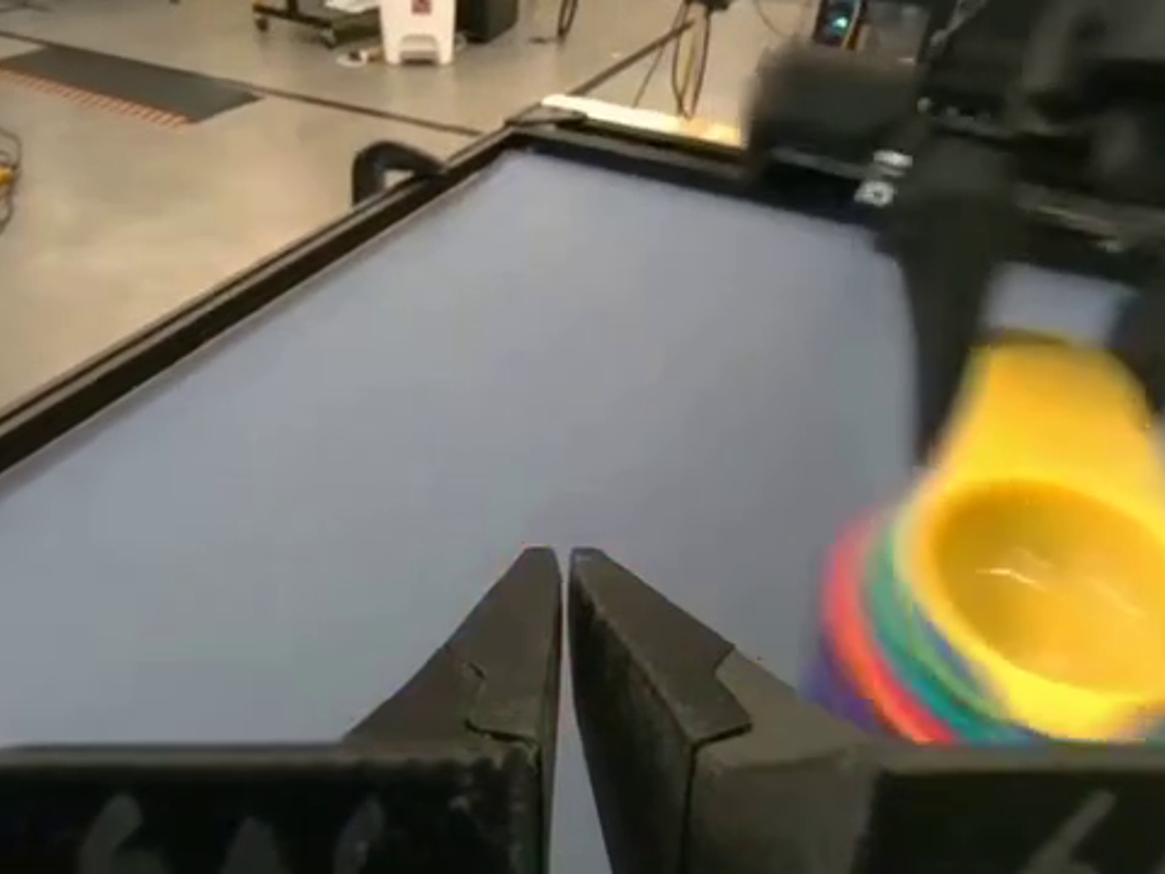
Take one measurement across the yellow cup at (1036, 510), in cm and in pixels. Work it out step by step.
Physical span: about 8.7 cm
Edges: (967, 386), (1154, 721)
Span in pixels = sqrt((1154 - 967)^2 + (721 - 386)^2) = 384 px
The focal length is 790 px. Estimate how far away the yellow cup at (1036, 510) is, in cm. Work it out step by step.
Distance = focal length * physical span / span in pixels = 790 * 8.7 / 384 = 17.9 cm
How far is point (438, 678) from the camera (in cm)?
6.8
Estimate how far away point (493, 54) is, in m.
4.56
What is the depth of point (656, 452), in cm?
41.0
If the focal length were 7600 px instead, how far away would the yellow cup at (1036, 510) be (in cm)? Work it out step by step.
Distance = focal length * physical span / span in pixels = 7600 * 8.7 / 384 = 172.2 cm
